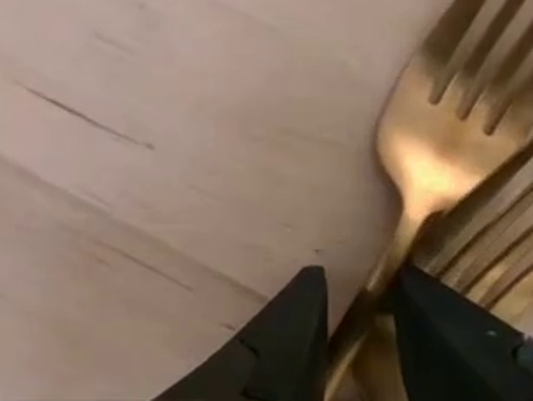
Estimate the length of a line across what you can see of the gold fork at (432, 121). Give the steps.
Actual span ≈ 2.4 cm
Endpoints: (393, 95), (497, 164)
Span in the image = √((497 - 393)² + (164 - 95)²) = 125 px
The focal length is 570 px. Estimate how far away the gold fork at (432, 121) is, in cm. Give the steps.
Depth = focal length × actual span / span in the image = 570 × 2.4 / 125 = 10.9 cm
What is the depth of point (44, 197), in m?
0.11
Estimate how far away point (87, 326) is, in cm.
11.0
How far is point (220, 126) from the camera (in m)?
0.11
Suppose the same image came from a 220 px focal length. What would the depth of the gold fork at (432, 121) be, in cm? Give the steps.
Depth = focal length × actual span / span in the image = 220 × 2.4 / 125 = 4.2 cm
